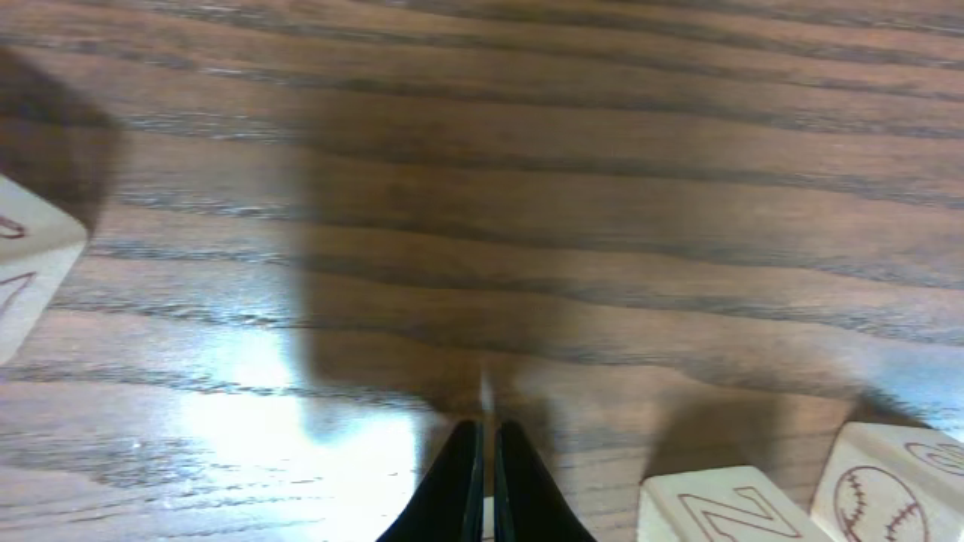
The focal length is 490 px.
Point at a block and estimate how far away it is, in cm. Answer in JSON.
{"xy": [725, 505], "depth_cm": 10.6}
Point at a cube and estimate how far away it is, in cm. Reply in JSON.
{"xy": [41, 235], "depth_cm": 7.6}
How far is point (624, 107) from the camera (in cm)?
9.4
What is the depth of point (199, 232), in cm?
8.9
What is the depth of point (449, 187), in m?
0.093
